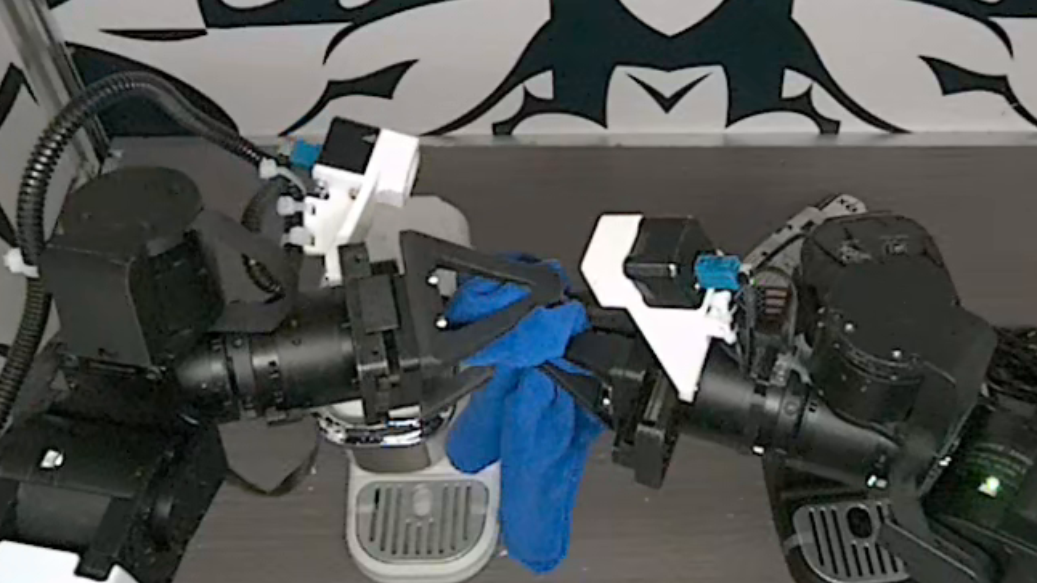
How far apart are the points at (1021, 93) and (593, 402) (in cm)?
80.6
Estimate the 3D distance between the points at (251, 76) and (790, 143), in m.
0.544
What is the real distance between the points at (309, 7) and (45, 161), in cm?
68.9
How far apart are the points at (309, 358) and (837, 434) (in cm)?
24.0
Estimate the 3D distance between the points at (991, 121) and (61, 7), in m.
0.914
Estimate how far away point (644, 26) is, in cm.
115.5
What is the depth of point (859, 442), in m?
0.531
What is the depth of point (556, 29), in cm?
114.7
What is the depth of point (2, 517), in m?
0.481
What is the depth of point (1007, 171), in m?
1.235
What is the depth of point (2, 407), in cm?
51.8
